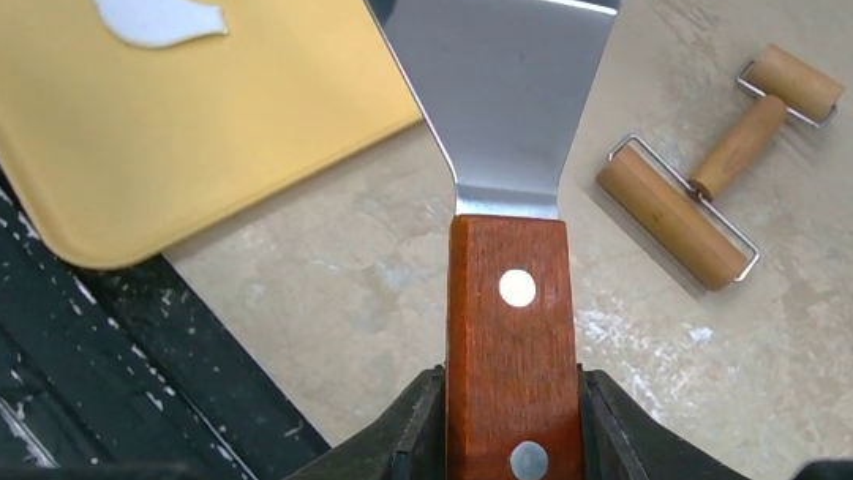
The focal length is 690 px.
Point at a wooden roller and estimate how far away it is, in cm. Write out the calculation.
Location: (668, 215)
Endpoints: (611, 158), (735, 278)
Size in pixels = sqrt((735 - 611)**2 + (278 - 158)**2) = 173 px
Real size ~ 10.5 cm
Depth = focal length * real size / size in pixels = 690 * 10.5 / 173 = 41.9 cm
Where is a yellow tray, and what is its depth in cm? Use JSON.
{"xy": [147, 139], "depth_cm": 38.4}
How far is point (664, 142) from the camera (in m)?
0.466
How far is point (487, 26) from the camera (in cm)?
15.5
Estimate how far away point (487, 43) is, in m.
0.154
